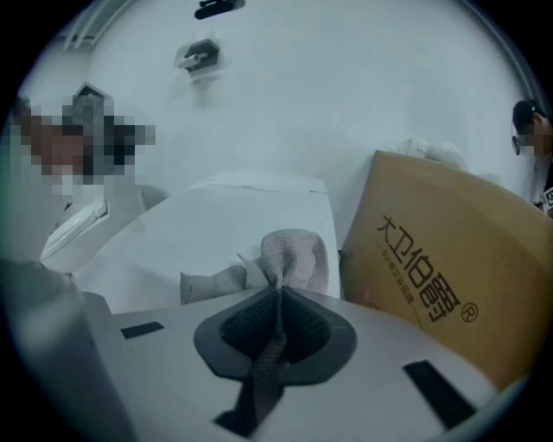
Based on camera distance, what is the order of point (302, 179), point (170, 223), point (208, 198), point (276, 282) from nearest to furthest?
1. point (276, 282)
2. point (170, 223)
3. point (208, 198)
4. point (302, 179)

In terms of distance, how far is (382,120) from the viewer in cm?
38.7

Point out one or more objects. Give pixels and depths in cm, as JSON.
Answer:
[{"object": "lid", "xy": [225, 224], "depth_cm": 20.8}, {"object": "cloth", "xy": [290, 259], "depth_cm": 11.8}]

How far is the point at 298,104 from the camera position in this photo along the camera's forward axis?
425 mm

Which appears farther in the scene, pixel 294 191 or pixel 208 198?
pixel 294 191

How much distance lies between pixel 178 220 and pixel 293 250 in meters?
0.222

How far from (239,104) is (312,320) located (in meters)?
0.720

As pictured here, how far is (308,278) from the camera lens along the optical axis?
0.382ft

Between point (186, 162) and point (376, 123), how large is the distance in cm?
98.2

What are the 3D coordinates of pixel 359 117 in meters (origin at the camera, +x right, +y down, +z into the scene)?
(0.331, -0.431, 0.409)

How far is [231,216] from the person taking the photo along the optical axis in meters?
0.230

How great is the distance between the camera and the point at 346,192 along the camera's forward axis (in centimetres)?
58.5

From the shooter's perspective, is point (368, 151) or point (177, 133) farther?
point (177, 133)

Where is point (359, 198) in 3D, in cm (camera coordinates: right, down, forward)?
(40.3, -11.2, 59.0)

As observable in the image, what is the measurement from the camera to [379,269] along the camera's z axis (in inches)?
13.93

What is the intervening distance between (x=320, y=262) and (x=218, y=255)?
0.124 metres

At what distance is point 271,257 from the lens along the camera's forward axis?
11.8 centimetres

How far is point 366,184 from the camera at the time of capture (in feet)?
1.779
